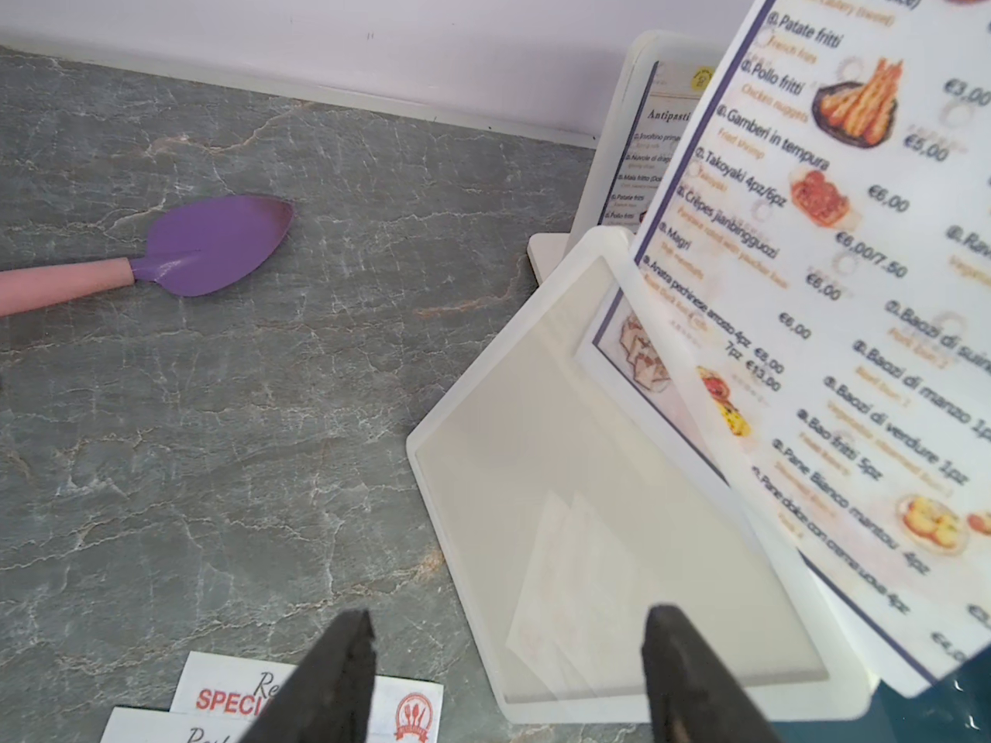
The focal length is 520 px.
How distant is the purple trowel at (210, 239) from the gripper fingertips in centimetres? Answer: 37.5
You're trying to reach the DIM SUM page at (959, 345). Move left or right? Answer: right
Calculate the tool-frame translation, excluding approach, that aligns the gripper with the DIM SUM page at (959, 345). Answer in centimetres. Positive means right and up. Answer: 11.8, 2.7
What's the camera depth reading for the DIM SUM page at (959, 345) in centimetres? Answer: 13.4
